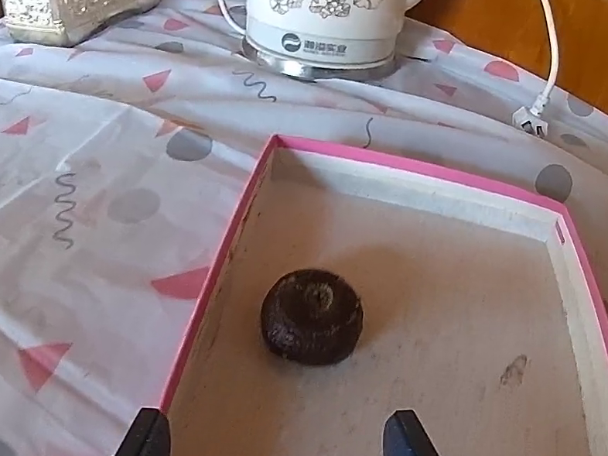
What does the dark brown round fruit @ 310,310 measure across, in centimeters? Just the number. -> 4.2
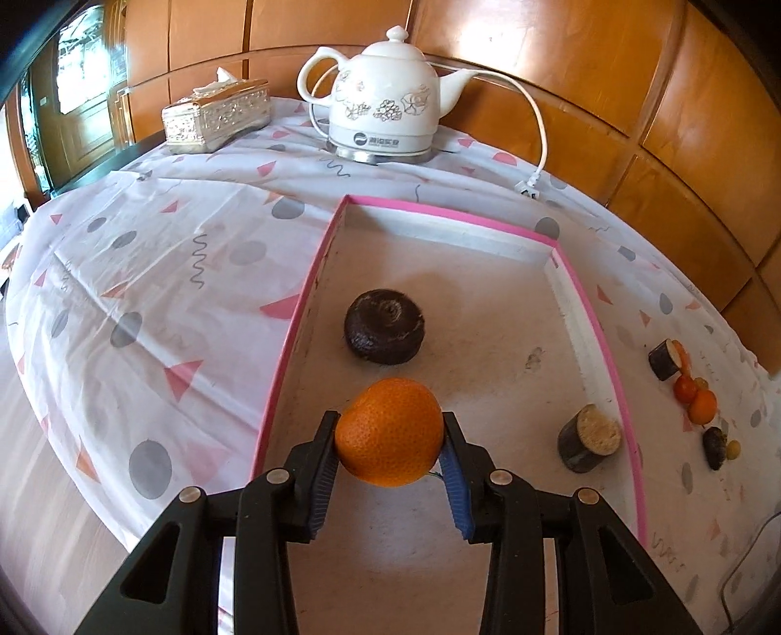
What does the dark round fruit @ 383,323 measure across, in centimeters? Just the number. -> 4.1
